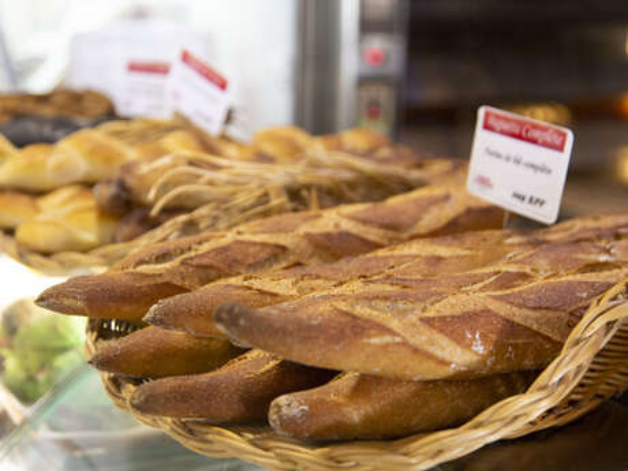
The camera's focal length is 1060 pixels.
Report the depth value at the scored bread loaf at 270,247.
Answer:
804 mm from the camera.
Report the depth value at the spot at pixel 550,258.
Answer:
747 mm from the camera.
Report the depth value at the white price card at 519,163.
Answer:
822 mm from the camera.
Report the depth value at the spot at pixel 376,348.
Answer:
624 mm from the camera.
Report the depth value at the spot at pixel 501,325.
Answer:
659 mm from the camera.
